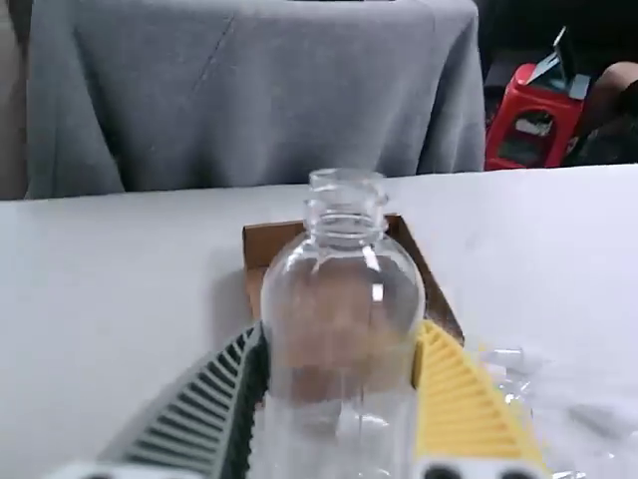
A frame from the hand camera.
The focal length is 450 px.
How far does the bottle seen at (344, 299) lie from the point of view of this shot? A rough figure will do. Around 11 cm.
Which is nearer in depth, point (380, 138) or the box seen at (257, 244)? The box seen at (257, 244).
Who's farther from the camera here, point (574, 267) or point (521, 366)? Point (574, 267).
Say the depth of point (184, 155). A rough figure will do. Around 51 cm.
